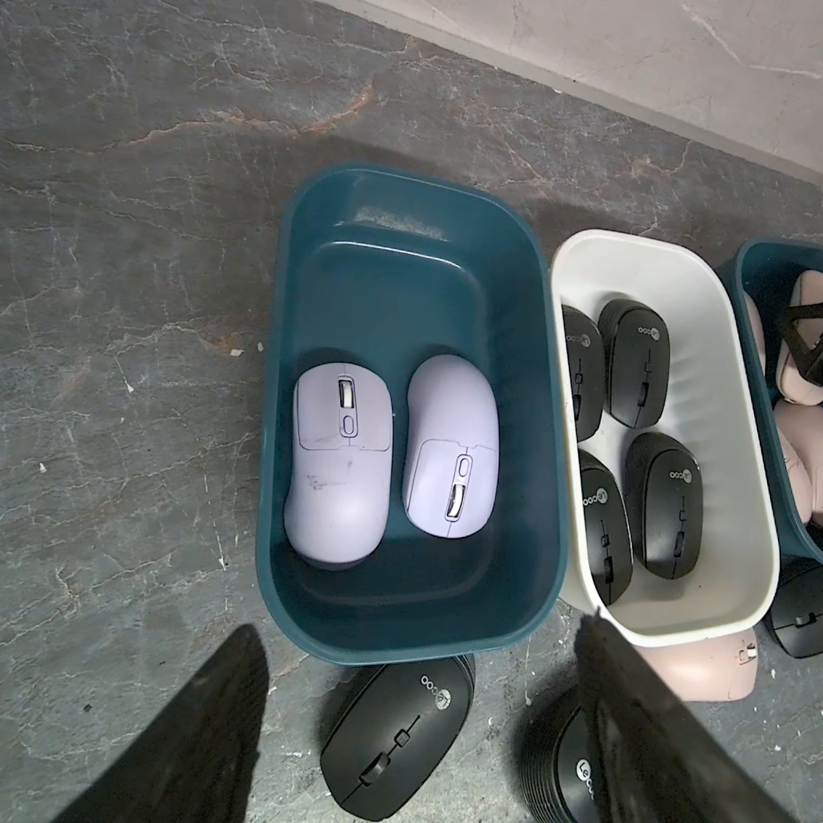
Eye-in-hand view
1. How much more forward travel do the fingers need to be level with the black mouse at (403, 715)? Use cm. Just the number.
9
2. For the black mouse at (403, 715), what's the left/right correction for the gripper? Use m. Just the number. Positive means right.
-0.01
